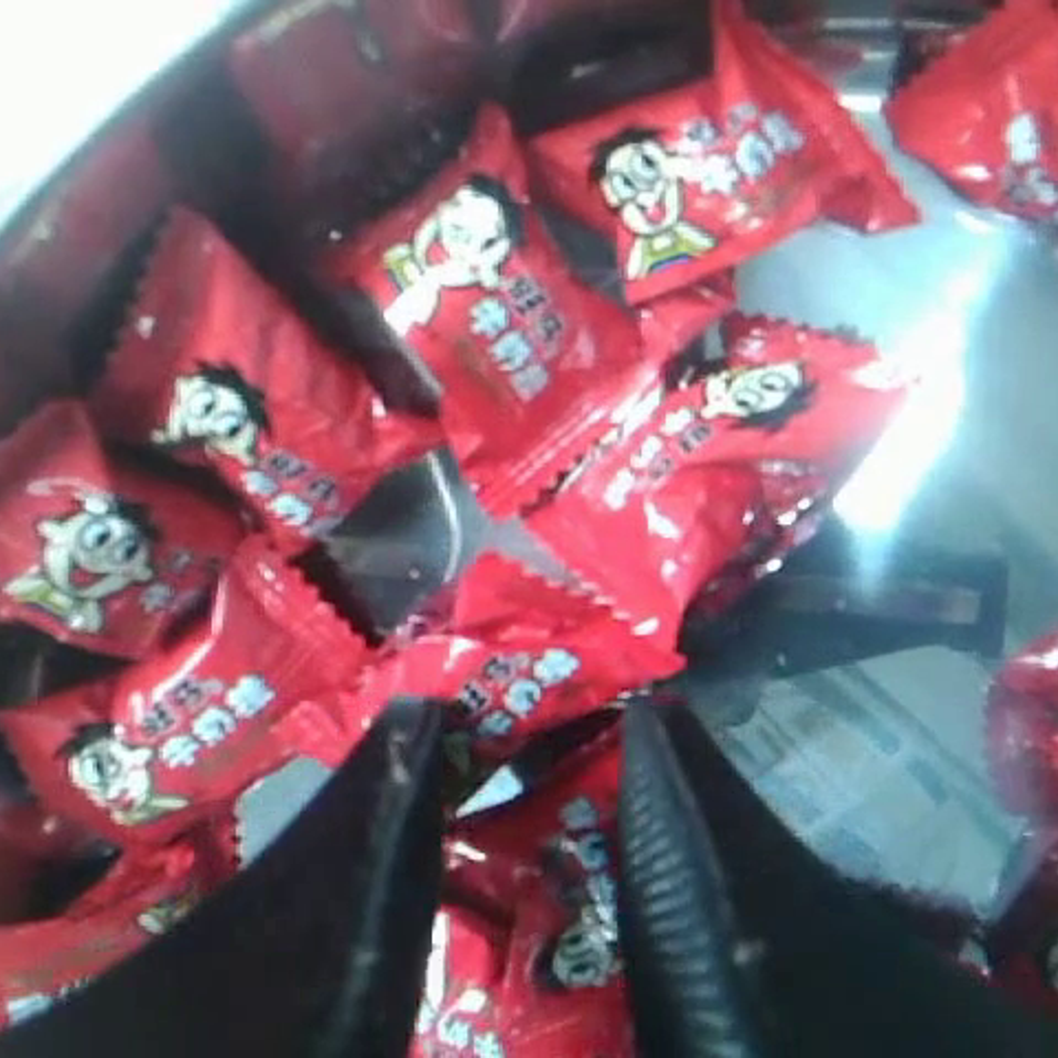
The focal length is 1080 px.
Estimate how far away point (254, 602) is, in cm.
13.8
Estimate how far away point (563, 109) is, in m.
0.12
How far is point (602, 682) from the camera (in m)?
0.13
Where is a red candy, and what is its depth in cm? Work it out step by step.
Position in the image: (706, 170)
Edges: (617, 257), (835, 95)
Apparent size = sqrt((835 - 617)**2 + (257 - 95)**2) = 272 px
Physical size ~ 2.8 cm
Depth = focal length * physical size / apparent size = 1080 * 2.8 / 272 = 11.1 cm
